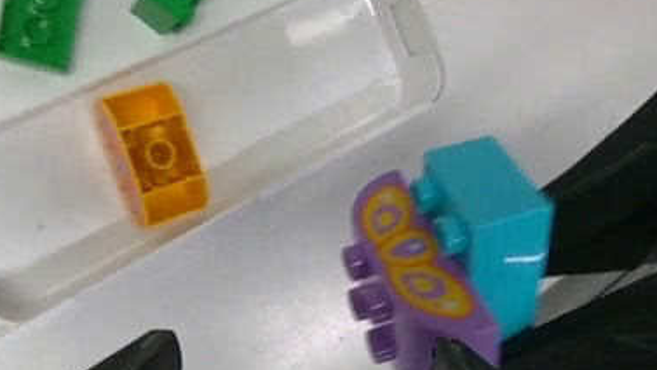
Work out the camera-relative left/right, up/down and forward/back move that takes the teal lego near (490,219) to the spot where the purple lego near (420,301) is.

left: 1.6 cm, then down: 1.9 cm, then forward: 0.4 cm

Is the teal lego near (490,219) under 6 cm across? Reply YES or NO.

YES

